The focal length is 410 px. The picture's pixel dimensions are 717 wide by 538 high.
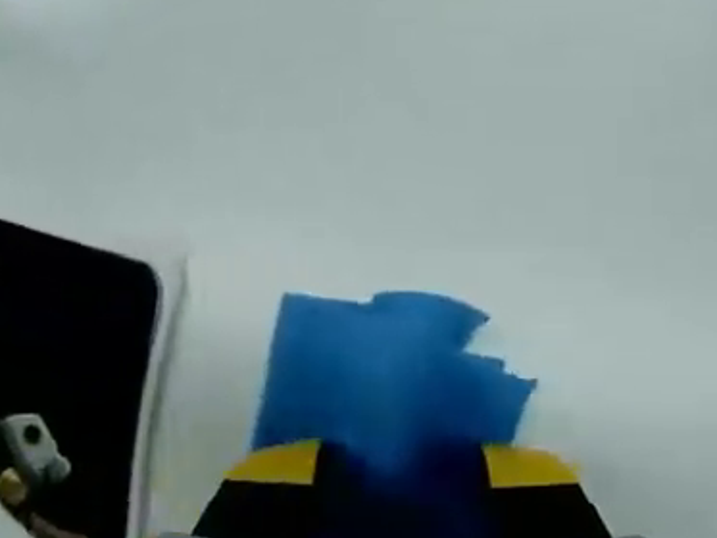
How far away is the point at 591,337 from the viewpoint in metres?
0.126

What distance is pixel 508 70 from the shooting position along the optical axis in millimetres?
158

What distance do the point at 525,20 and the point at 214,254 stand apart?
0.186 metres

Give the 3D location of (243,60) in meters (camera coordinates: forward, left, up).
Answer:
(0.181, 0.060, 0.105)

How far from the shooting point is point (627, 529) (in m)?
0.104

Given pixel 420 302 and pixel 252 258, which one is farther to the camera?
pixel 252 258

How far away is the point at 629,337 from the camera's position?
123mm

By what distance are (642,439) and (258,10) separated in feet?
0.906

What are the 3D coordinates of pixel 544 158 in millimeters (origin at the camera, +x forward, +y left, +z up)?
(145, -74, 44)

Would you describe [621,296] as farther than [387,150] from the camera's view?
No

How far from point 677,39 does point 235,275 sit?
26.9 centimetres

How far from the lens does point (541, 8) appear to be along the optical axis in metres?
0.167

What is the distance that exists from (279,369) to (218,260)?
0.183 feet

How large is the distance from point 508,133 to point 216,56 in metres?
0.153

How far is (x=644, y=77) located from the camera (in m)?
0.149

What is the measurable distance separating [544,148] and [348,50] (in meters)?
0.101

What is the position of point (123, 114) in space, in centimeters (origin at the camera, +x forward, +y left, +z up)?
(18.6, 13.1, 8.4)

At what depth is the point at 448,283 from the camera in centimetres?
13.8

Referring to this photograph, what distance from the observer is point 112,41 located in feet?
0.693

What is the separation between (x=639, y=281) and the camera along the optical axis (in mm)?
128

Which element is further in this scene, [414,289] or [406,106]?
[406,106]
